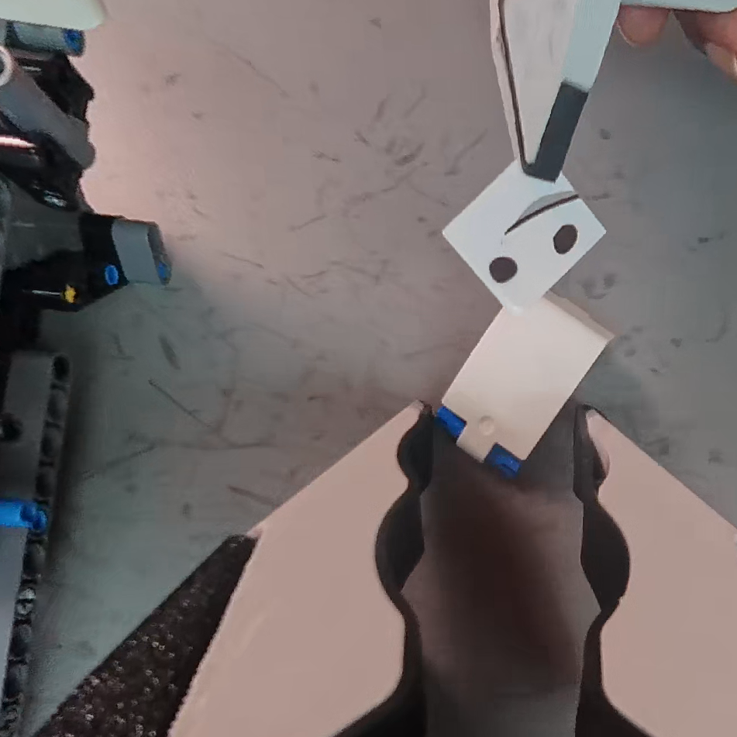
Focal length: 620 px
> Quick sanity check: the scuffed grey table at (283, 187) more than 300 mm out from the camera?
No
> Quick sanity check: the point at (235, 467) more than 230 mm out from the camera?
No
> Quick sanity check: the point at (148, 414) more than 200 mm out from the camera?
No
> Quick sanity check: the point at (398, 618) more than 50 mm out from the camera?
Yes
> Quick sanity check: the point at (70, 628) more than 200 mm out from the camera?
No
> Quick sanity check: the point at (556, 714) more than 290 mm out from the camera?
No
